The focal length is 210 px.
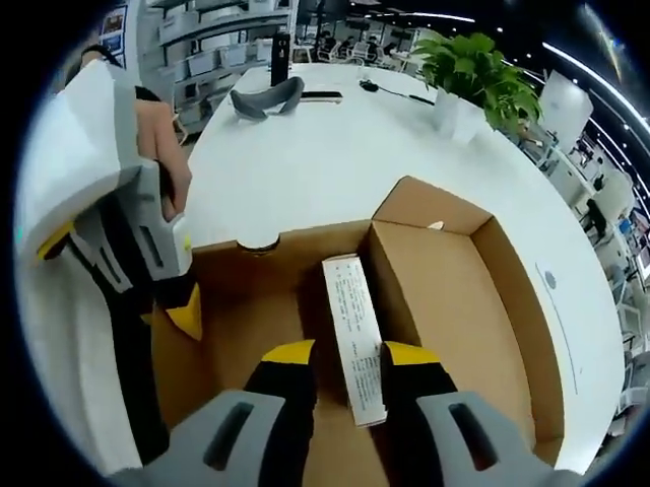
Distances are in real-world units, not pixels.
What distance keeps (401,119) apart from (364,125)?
147mm

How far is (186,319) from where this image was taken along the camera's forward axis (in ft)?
0.367

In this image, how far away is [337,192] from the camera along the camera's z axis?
0.286 meters

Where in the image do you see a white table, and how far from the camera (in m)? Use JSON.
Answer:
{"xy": [305, 162], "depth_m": 0.317}

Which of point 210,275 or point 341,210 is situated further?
point 341,210

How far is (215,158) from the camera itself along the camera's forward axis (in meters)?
0.311

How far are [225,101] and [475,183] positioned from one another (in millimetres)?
725

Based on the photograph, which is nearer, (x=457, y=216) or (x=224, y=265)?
(x=224, y=265)

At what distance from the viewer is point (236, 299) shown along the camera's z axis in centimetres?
18.2

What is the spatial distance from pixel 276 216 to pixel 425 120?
1.796 feet

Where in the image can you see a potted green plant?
(477,76)

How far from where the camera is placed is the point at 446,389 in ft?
0.199

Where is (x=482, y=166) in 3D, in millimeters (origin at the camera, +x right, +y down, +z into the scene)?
(355, -199, 415)

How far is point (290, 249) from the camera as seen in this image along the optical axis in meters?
0.138

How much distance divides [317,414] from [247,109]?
514mm

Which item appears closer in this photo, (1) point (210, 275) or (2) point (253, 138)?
(1) point (210, 275)

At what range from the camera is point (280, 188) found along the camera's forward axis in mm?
280

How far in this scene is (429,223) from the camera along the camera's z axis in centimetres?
16.8

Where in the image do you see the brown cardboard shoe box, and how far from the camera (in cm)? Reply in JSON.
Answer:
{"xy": [457, 294], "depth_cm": 13.9}

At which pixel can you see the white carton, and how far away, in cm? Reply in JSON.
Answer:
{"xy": [355, 325], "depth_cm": 12.6}

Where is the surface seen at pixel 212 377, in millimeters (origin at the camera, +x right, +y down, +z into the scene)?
(-111, 115, 139)
